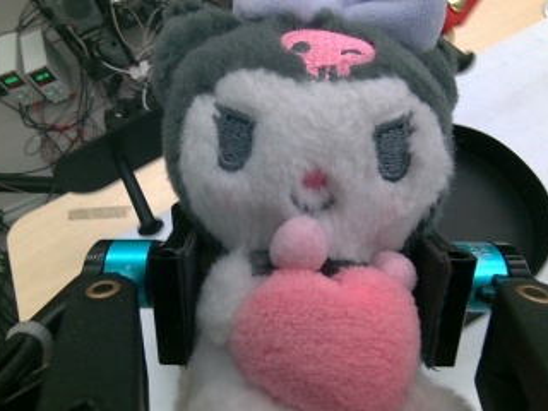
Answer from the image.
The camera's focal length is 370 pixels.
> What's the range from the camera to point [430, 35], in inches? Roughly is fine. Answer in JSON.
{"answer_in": 3}
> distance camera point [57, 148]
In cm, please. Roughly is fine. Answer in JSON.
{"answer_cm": 122}
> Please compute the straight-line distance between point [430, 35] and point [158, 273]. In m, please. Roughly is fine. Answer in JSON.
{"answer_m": 0.08}
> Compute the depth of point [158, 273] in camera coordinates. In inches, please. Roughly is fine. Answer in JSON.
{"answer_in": 3}
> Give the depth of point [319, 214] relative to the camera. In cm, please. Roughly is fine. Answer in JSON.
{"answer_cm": 7}
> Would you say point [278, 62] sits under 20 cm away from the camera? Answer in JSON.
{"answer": true}
